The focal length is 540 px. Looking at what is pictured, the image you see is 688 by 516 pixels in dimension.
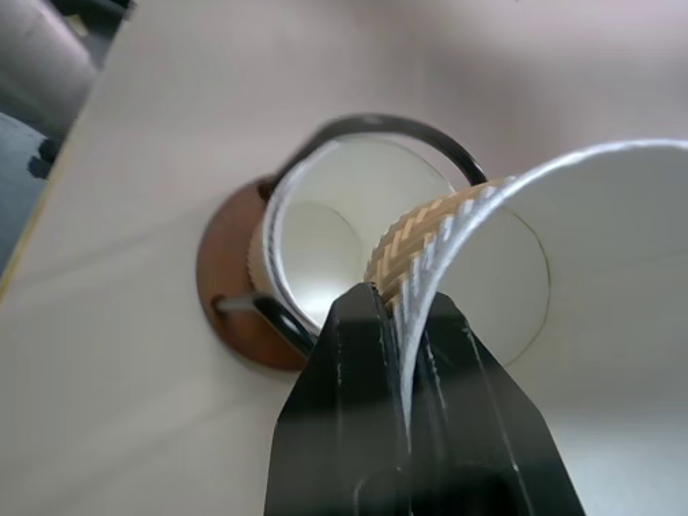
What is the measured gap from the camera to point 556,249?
13.0 centimetres

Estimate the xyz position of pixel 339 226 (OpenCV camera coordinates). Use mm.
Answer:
(-2, -17, 291)

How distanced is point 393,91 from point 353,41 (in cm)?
3.8

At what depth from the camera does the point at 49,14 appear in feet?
1.404

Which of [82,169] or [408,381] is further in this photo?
[82,169]

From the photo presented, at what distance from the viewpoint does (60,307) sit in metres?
0.251

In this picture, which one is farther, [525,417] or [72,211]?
[72,211]

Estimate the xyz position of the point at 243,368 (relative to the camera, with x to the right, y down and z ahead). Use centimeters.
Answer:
(-5.2, 5.7, 27.7)

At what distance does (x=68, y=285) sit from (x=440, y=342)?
0.233 meters

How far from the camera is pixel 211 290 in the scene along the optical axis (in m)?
0.270

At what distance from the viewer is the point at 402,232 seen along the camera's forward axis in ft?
0.322

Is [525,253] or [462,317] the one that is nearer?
[462,317]

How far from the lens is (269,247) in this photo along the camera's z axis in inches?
7.13

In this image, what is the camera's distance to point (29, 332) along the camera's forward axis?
0.805 ft

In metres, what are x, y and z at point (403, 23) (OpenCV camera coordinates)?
(0.038, -0.148, 0.336)

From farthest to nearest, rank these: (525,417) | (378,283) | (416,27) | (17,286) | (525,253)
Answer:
1. (416,27)
2. (17,286)
3. (525,253)
4. (378,283)
5. (525,417)

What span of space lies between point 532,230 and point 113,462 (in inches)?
8.71

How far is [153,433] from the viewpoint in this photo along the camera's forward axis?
0.258 meters

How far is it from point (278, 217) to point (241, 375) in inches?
4.80

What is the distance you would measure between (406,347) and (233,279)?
0.215 metres

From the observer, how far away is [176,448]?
0.261 metres

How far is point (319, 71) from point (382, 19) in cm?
5.8

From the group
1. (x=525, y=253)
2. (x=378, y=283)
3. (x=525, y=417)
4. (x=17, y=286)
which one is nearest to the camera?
(x=525, y=417)
